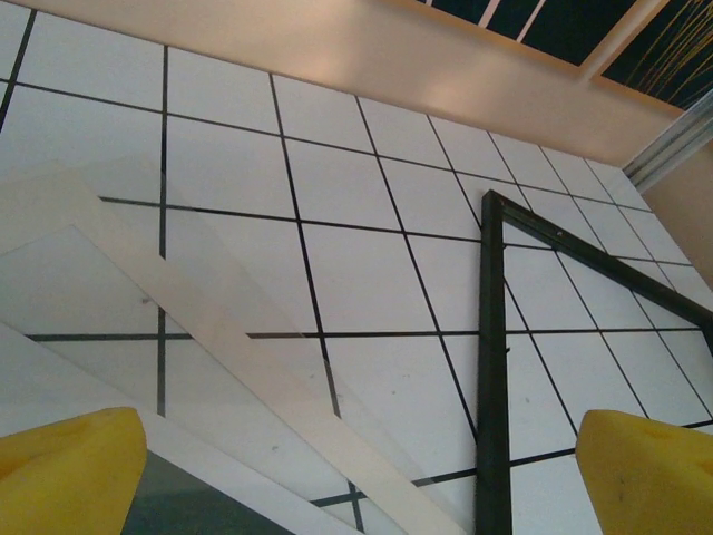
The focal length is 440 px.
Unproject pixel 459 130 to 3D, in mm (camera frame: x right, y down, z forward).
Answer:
(132, -175, 553)

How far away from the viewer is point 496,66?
514 millimetres

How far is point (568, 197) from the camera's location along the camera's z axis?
22.72 inches

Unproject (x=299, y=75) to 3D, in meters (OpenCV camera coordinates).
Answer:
(-0.059, -0.206, 0.465)

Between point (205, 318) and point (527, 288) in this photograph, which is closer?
point (205, 318)

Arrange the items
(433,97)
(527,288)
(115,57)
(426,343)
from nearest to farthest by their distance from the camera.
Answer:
1. (426,343)
2. (115,57)
3. (527,288)
4. (433,97)

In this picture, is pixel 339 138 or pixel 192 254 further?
pixel 339 138

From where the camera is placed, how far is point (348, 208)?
14.98 inches

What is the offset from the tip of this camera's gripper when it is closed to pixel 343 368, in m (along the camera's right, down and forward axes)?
(-0.008, 0.030, 0.195)

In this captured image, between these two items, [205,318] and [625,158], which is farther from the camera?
[625,158]

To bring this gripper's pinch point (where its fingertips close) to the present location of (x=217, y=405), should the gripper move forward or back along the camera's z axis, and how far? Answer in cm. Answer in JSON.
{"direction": "forward", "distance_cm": 14.8}

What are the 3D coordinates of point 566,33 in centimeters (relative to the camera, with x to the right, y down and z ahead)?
(24.3, -27.0, 50.0)

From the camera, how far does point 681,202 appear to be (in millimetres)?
692

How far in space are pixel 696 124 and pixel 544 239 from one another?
402mm

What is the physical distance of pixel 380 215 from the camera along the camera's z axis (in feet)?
1.29

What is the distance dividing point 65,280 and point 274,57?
1.006ft

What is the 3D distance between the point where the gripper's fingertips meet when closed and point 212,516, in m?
0.16

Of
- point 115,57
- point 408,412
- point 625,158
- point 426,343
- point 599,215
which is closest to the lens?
point 408,412

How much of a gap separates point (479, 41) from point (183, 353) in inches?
17.57

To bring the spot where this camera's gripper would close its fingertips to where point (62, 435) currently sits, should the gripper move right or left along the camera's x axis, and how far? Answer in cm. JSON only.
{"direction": "left", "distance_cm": 5.3}

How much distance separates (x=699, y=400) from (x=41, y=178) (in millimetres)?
595

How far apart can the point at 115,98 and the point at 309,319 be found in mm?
232

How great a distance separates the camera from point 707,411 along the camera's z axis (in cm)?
43.2

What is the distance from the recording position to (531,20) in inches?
18.75

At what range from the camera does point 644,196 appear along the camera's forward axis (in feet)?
2.43

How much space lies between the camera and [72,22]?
0.37m

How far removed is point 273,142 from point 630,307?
1.374 ft
